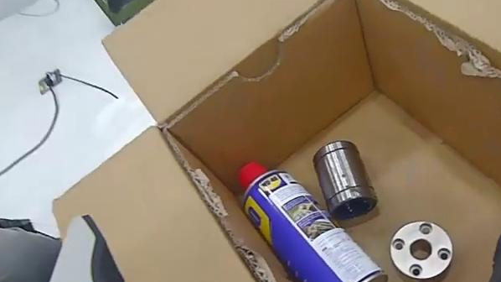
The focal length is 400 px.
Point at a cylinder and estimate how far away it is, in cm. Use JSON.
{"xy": [345, 181], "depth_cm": 40.8}
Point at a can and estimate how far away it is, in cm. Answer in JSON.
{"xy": [307, 242], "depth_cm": 36.8}
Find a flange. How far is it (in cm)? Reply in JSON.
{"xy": [420, 253], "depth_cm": 39.8}
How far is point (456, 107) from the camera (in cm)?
37.1
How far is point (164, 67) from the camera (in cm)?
37.9
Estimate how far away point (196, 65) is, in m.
0.375
